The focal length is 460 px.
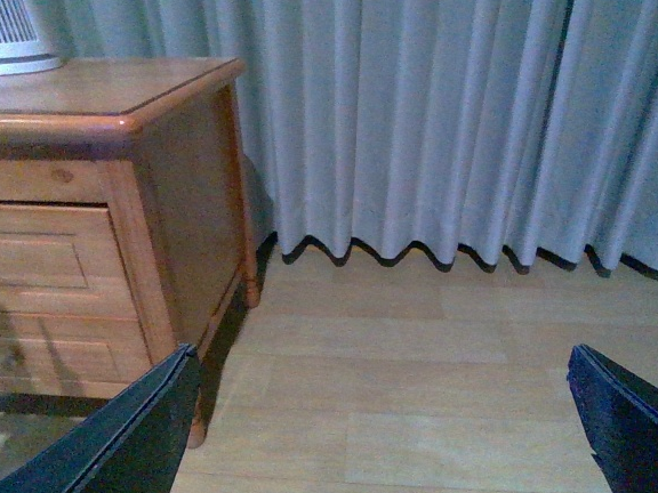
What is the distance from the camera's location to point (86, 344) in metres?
0.560

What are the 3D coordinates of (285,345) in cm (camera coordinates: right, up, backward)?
(-8.6, -19.5, -89.6)

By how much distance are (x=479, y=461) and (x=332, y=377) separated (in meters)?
0.283

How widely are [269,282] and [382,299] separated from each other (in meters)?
0.268

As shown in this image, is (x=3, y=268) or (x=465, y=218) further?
(x=465, y=218)

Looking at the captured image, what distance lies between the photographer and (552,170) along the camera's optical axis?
3.155 ft

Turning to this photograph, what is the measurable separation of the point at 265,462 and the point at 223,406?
5.39 inches

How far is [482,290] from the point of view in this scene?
104.9 centimetres

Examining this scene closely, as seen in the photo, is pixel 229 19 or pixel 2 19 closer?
pixel 2 19

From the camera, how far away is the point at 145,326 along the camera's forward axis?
53.7cm

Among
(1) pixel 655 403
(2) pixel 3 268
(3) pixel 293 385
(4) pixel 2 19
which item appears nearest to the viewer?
(1) pixel 655 403

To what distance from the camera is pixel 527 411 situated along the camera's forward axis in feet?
2.452

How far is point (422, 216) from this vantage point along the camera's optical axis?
3.573 ft

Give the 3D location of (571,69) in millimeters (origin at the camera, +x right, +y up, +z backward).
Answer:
(457, 335, -846)

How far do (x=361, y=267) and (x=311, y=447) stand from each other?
525 millimetres

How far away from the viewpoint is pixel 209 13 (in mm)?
900

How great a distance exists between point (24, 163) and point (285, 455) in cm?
51.1

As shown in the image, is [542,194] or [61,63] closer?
[61,63]

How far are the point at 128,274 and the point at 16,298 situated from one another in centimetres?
15.6

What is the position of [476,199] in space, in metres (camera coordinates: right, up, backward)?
(0.345, 0.111, -1.054)

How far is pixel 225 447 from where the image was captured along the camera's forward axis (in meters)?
0.692

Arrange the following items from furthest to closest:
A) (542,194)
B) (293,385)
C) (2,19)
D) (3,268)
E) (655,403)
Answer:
(542,194), (293,385), (2,19), (3,268), (655,403)

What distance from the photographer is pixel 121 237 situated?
47.9 cm
